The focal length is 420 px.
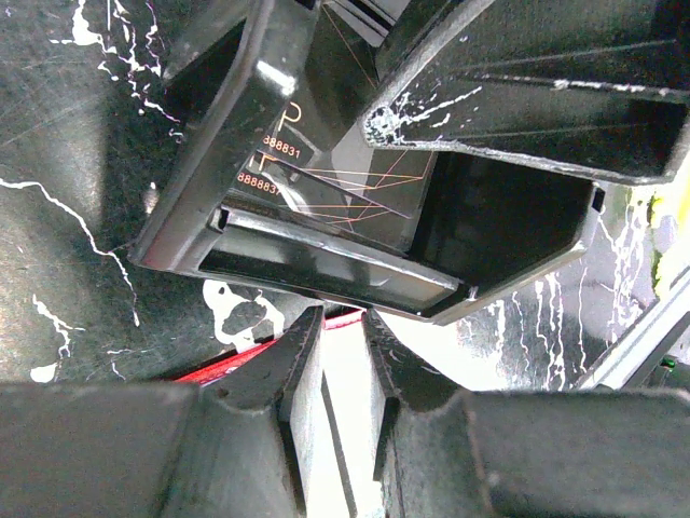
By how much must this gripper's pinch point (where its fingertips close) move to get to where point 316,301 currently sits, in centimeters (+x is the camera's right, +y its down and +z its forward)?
(-1.0, -0.4, 2.2)

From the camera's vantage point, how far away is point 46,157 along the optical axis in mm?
114

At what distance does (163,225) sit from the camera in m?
0.09

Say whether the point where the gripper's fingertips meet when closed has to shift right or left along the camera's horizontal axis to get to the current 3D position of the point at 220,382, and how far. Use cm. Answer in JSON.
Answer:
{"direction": "left", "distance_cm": 2.3}

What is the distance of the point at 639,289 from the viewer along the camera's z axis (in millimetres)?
362

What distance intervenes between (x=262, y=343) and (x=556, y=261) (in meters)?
0.11

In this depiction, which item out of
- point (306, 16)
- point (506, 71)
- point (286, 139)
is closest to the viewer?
point (306, 16)

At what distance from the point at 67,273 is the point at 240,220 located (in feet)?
0.20

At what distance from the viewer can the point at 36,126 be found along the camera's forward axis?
0.11m

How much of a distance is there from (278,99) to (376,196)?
9.1 cm

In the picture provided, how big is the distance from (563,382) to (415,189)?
0.740 feet

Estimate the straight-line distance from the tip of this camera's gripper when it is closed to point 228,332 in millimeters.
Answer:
42

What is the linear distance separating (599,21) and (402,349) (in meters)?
0.08

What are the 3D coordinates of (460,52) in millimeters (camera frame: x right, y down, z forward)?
(26, -47, 94)

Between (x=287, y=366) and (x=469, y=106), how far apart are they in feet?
0.25

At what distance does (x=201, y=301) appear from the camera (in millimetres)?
145

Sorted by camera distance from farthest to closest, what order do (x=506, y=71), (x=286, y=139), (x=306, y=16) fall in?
(x=286, y=139) → (x=506, y=71) → (x=306, y=16)

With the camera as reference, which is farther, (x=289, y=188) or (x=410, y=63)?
(x=289, y=188)

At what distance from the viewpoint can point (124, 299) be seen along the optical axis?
13.1 centimetres

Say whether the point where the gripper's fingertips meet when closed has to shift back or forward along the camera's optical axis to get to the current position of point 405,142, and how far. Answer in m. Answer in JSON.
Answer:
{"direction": "back", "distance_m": 0.031}

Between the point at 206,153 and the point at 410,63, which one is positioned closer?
the point at 206,153

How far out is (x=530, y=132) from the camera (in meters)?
0.11

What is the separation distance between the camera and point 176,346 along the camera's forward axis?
0.469ft

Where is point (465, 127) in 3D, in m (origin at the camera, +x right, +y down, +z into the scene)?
(0.031, -0.036, 0.111)

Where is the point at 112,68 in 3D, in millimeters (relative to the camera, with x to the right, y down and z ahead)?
(-67, -56, 119)

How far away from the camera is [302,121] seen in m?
0.14
